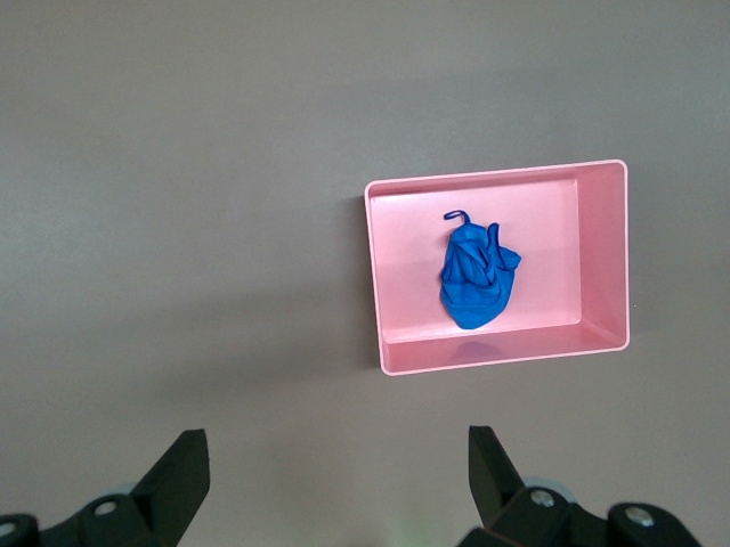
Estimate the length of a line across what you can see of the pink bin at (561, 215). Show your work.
True size ≈ 33.1 cm
Edge pixels: (373, 279), (626, 256)
Size in the image = √((626 − 373)² + (279 − 256)²) = 254 px
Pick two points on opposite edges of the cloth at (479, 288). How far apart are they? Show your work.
True size ≈ 14.2 cm
Edge pixels: (478, 326), (482, 226)
Size in the image = √((482 − 478)² + (326 − 226)²) = 100 px
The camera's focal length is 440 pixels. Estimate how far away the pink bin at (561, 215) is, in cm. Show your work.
Depth = focal length × true size ÷ size in the image = 440 × 33.1 ÷ 254 = 57.3 cm
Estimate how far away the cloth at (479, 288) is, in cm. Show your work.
Depth = focal length × true size ÷ size in the image = 440 × 14.2 ÷ 100 = 62.5 cm
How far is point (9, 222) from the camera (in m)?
0.603
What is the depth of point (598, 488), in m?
0.698
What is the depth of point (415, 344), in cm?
64.0
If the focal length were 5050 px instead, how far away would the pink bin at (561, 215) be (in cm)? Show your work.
Depth = focal length × true size ÷ size in the image = 5050 × 33.1 ÷ 254 = 658.1 cm
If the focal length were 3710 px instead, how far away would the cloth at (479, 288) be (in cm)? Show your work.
Depth = focal length × true size ÷ size in the image = 3710 × 14.2 ÷ 100 = 526.8 cm
